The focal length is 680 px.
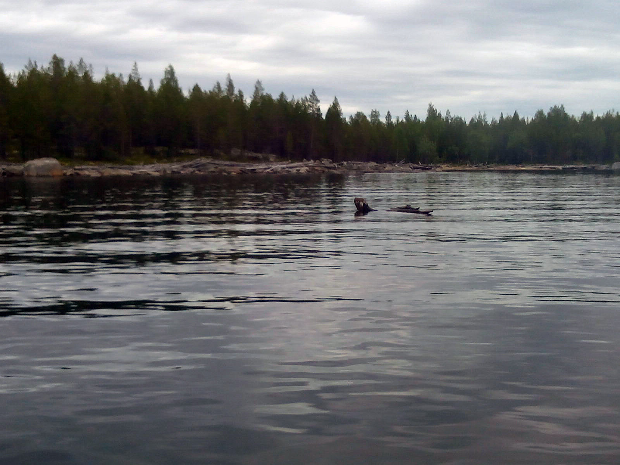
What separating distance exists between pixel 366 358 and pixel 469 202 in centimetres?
4396

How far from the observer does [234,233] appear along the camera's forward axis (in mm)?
30969

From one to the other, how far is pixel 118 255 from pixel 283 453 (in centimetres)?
1728

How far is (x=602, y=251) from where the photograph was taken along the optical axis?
78.7 ft

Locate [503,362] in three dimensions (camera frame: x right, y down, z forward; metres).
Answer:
(3.07, 2.07, 10.79)

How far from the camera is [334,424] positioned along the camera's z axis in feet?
27.4

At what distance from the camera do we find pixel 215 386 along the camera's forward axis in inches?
384

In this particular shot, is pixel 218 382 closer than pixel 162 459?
No

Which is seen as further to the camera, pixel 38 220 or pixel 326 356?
pixel 38 220

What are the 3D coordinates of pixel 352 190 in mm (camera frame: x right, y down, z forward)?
(4599, -4557, 73625)

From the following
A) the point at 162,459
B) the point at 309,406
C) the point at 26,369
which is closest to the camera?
the point at 162,459

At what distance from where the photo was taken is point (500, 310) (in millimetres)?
14477

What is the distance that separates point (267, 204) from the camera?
5028 centimetres

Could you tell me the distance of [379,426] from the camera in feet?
27.3

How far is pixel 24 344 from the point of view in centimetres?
1207

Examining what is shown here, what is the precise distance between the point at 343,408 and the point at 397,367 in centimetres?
198

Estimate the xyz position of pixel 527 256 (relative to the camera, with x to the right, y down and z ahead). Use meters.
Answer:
(7.31, 0.80, 22.88)

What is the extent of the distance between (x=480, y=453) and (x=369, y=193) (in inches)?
2316

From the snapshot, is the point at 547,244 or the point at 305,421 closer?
the point at 305,421

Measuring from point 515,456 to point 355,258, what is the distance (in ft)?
49.8

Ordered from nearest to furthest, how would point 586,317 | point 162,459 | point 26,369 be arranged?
point 162,459
point 26,369
point 586,317

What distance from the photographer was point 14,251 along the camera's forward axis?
24859 mm

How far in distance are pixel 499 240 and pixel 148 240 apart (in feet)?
47.2
